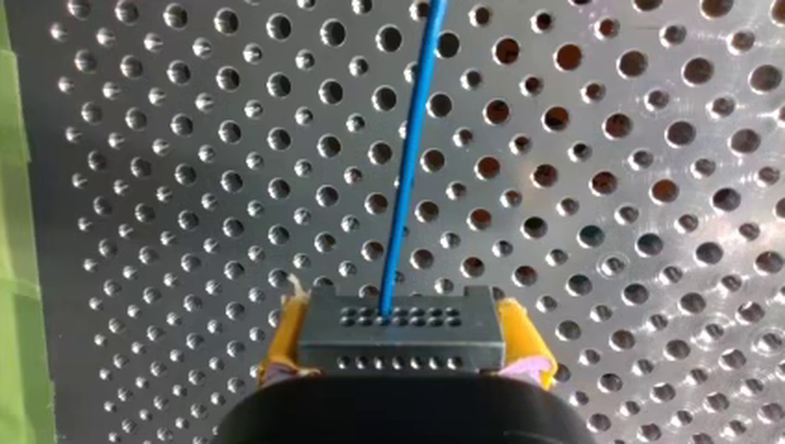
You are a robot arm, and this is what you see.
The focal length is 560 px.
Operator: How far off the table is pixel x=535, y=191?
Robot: 0.0 centimetres
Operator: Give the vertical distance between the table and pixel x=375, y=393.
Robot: 13.5 centimetres
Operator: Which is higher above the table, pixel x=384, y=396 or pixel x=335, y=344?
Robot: pixel x=384, y=396
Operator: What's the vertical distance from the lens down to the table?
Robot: 20.0 centimetres
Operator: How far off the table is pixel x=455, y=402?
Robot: 13.4 centimetres
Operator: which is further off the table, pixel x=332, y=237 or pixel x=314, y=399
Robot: pixel x=314, y=399
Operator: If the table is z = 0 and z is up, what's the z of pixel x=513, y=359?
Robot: 10.0 centimetres
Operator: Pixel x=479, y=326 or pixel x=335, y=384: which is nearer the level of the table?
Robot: pixel x=479, y=326
